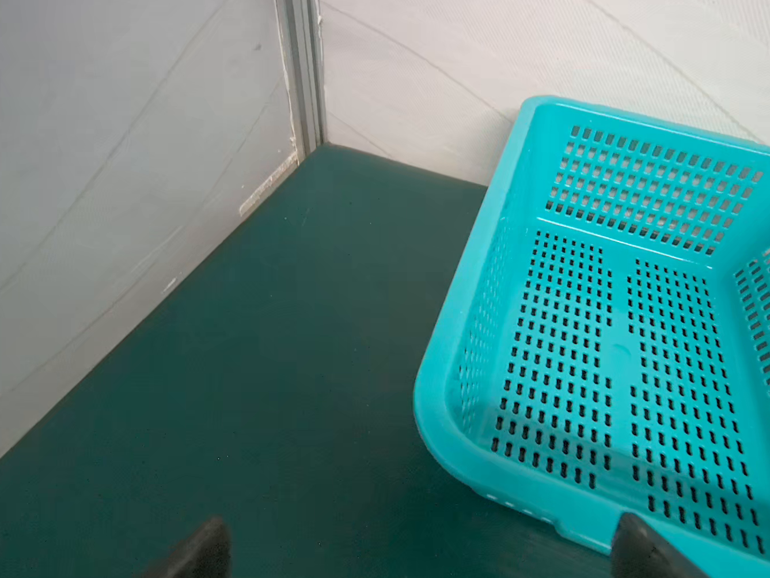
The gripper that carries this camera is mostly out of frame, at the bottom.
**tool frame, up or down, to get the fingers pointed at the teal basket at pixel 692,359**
down

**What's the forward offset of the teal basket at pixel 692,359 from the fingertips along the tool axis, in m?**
0.198 meters

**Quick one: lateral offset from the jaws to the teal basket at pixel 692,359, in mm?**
right 222 millimeters

